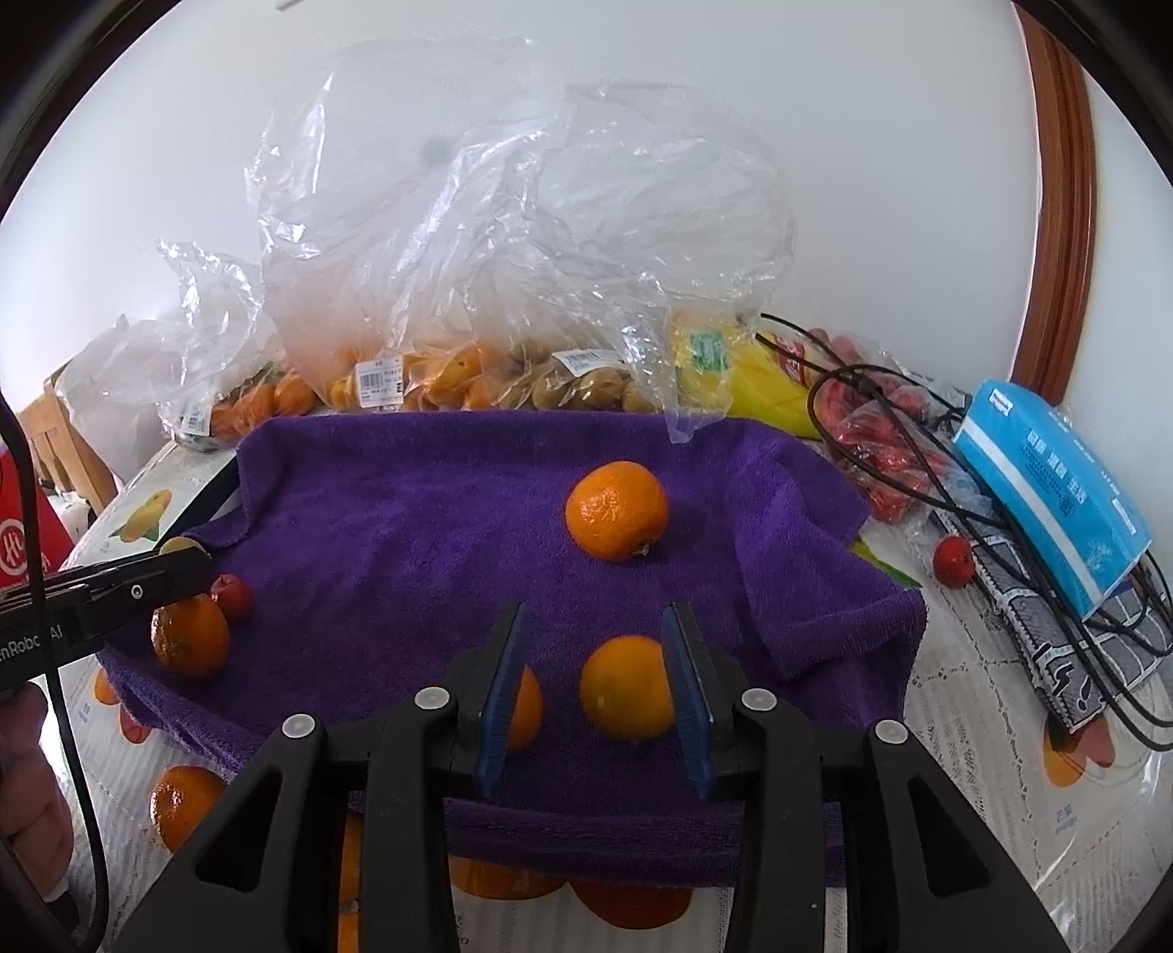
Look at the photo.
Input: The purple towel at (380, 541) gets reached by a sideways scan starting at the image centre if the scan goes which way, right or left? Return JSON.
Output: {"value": "left"}
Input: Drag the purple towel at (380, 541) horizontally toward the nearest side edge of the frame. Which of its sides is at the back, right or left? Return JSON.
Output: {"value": "right"}
